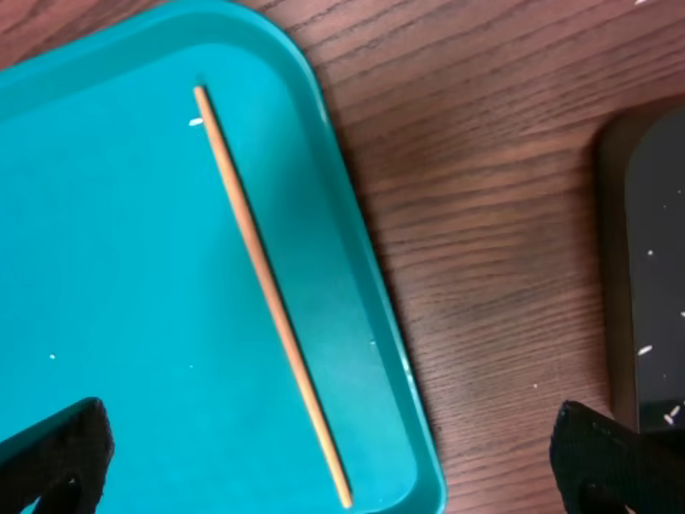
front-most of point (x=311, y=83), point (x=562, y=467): point (x=562, y=467)
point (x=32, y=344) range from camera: 0.25 m
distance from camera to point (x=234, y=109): 0.20 m
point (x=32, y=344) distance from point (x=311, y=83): 0.21 m
